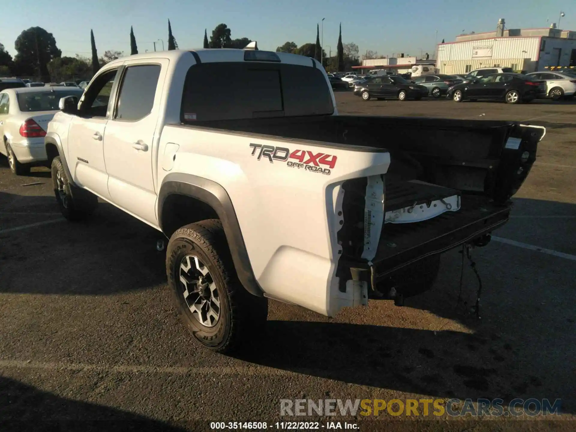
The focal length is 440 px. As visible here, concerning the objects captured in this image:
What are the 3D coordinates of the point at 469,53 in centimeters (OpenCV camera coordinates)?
(2323, -2081, 5675)

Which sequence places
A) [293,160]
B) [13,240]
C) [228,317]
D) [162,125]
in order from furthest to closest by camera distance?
[13,240] > [162,125] > [228,317] > [293,160]

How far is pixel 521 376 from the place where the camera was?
2963mm

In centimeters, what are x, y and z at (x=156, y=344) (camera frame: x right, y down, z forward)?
(-100, 98, 336)

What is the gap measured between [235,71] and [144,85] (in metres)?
0.81

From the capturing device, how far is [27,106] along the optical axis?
8.55m

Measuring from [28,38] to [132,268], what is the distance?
84.4 m

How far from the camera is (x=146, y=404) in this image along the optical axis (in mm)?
2758

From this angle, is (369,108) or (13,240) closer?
(13,240)

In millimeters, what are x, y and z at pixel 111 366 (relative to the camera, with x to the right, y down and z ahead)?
(-1247, 1063, 3125)

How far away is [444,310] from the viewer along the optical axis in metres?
3.82

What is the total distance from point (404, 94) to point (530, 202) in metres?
23.0

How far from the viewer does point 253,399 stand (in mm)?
2795

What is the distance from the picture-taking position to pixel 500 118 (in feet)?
54.2

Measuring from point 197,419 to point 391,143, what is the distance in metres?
2.92

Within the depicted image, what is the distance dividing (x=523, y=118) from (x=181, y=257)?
17.5 meters

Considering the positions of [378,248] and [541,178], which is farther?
[541,178]

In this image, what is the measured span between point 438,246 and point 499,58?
204ft

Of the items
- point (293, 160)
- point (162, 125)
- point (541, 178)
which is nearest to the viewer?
point (293, 160)

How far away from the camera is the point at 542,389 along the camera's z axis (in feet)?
9.32

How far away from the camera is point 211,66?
12.2 feet

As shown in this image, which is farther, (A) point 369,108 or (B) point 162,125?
(A) point 369,108

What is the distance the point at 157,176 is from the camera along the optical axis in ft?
11.6
